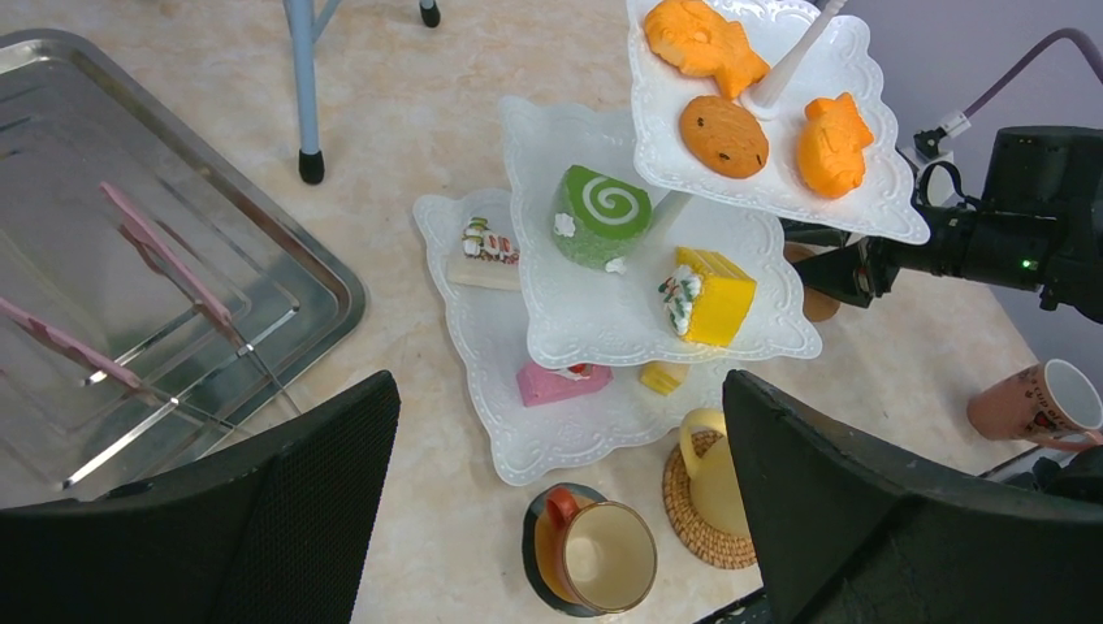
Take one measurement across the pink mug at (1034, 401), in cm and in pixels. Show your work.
Real size ≈ 7.4 cm
Endpoints: (1034, 365), (1034, 442)
Size in the image = 442 - 365 = 77 px
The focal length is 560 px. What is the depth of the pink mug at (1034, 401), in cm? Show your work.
Distance from the camera = focal length * real size / size in the image = 560 * 7.4 / 77 = 53.8 cm
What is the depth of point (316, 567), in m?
0.098
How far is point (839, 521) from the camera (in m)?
0.089
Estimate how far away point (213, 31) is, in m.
0.498
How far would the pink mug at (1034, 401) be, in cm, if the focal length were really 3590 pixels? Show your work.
Distance from the camera = focal length * real size / size in the image = 3590 * 7.4 / 77 = 345.0 cm
